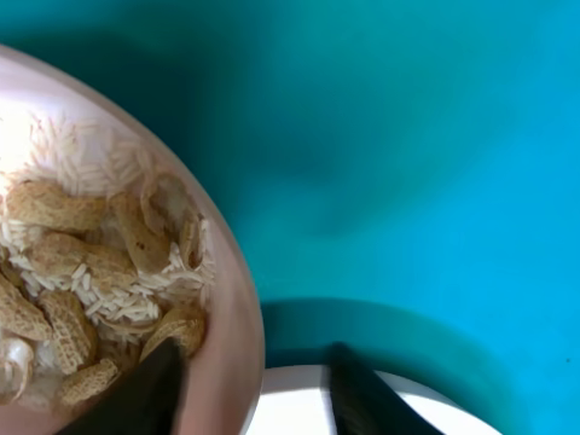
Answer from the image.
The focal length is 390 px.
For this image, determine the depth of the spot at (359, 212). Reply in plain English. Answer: The spot at (359, 212) has a depth from the camera of 12.5 cm.
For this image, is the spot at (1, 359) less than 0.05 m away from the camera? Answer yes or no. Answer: no
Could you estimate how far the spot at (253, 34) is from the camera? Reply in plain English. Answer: The camera sees the spot at (253, 34) at a depth of 10.3 cm.
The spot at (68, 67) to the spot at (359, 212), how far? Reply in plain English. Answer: Taking depth into account, the spot at (68, 67) and the spot at (359, 212) are 9.2 cm apart.
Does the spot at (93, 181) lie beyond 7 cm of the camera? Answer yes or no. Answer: yes
